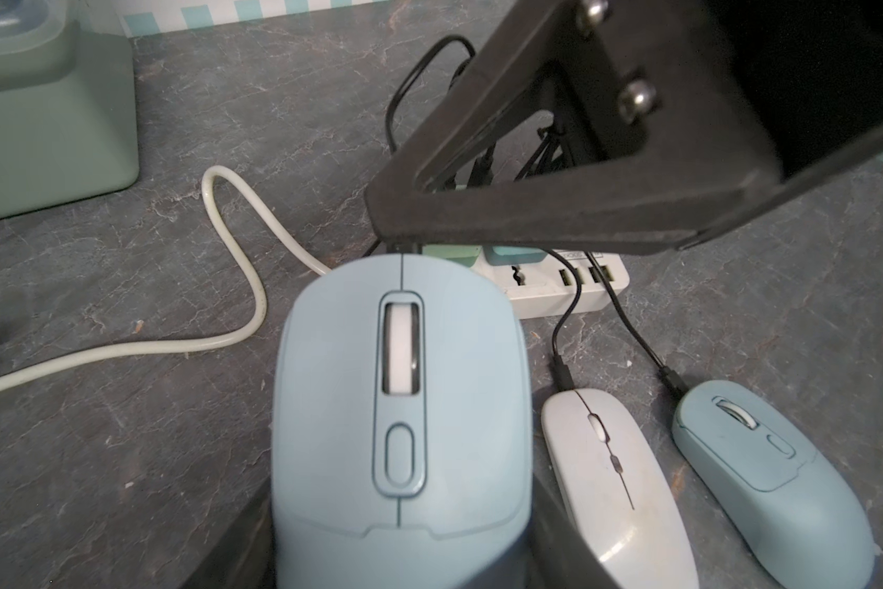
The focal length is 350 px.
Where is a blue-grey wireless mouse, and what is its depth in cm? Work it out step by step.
Position in the image: (403, 452)
Endpoints: (272, 436), (531, 436)
Size in pixels = 531 − 272 = 259 px
Actual size ≈ 5.4 cm
Depth = focal length × actual size / size in pixels = 350 × 5.4 / 259 = 7.3 cm
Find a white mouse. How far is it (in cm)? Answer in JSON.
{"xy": [612, 482], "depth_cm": 18.2}
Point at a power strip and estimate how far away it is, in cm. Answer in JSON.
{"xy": [539, 286], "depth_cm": 22.9}
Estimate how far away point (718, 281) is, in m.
0.280
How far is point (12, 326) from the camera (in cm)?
22.0
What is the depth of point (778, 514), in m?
0.176
